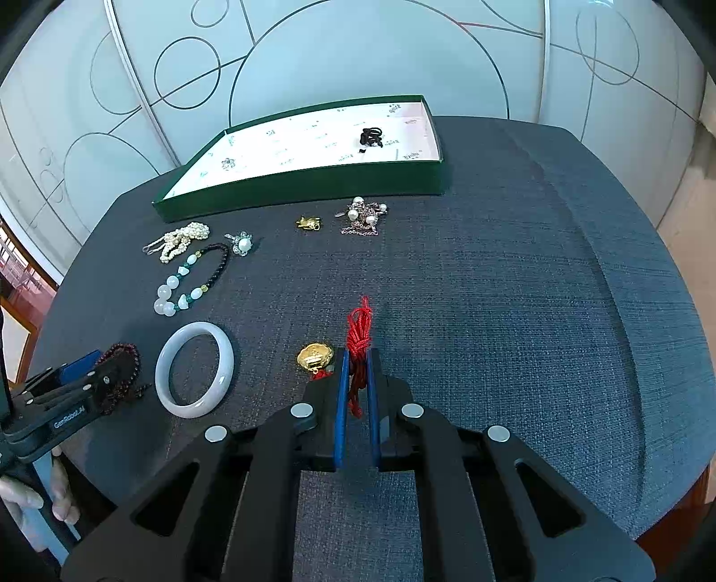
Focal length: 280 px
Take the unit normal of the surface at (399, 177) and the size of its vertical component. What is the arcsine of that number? 3°
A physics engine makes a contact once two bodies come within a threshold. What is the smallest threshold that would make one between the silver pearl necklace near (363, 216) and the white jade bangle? 12 centimetres
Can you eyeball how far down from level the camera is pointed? 54°
